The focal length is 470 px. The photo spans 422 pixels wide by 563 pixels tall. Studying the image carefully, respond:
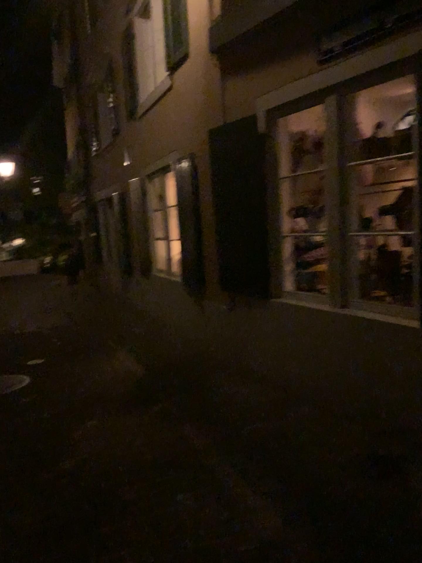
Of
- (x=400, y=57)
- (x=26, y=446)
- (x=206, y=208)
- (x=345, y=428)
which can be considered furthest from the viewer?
(x=206, y=208)

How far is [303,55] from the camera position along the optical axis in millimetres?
3332

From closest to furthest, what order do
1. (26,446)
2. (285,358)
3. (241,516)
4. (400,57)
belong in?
(241,516) → (400,57) → (26,446) → (285,358)

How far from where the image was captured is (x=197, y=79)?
4.72 meters

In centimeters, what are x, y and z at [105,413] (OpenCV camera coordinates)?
(-86, 114, 388)

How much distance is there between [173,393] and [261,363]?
829 millimetres

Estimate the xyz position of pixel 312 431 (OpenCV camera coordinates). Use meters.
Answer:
(0.70, 1.06, 3.20)

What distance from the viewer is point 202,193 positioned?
15.6 ft

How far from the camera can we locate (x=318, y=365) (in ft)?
11.6

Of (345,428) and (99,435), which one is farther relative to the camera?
(99,435)

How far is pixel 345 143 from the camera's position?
3230mm

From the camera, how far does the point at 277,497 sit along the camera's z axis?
2.52 meters

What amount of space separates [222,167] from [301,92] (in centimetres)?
107

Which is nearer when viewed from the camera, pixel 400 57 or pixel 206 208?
pixel 400 57

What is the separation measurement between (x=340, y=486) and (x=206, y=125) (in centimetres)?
339

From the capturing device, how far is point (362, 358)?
3.14 m

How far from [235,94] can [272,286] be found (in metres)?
1.69

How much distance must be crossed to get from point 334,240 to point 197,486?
6.08 ft

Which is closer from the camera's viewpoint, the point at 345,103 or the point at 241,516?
the point at 241,516

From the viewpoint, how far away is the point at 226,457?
9.78ft

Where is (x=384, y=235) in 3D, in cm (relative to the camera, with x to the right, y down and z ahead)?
(112, -26, 302)

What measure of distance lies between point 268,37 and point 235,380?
2.89 meters

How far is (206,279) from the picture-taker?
4910 millimetres
